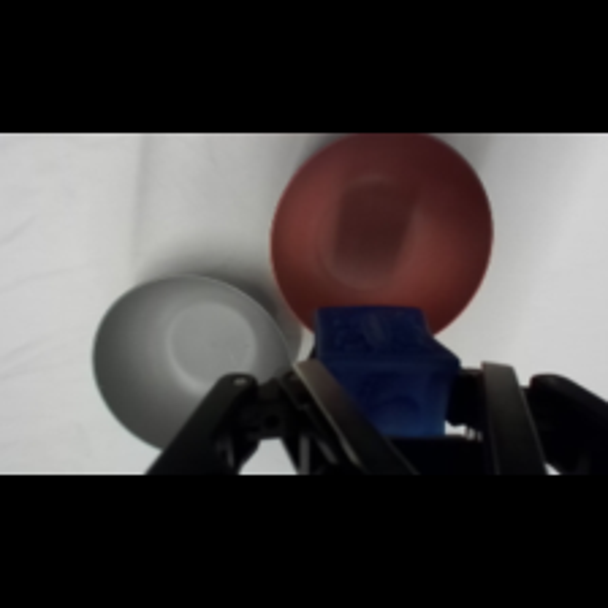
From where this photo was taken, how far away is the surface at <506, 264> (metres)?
0.324 metres
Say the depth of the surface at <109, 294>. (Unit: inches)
13.1 inches
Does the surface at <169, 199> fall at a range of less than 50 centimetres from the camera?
yes
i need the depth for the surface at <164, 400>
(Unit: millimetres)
334 millimetres
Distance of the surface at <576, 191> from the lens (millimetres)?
306 millimetres
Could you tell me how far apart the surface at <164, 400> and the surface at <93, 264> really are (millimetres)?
152 millimetres
